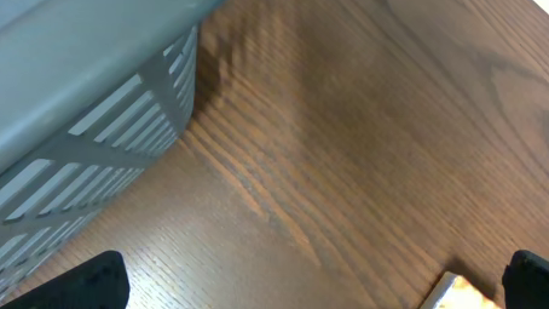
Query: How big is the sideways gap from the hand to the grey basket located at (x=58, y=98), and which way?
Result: Left: 2.0 inches
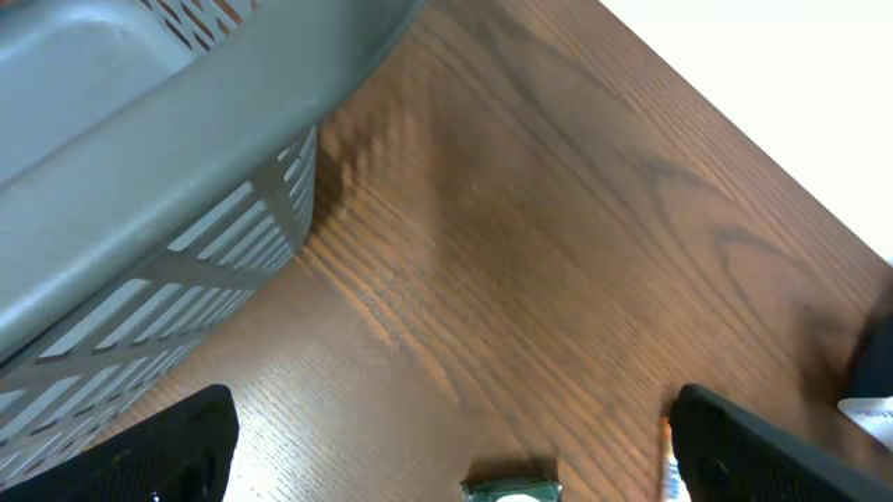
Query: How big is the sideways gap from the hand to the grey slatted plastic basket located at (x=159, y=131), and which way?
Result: Left: 2.0 inches
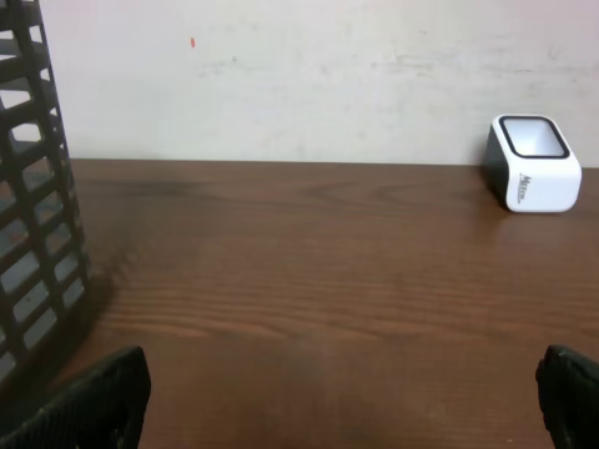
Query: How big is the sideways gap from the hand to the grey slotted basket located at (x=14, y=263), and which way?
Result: Left: 7.5 inches
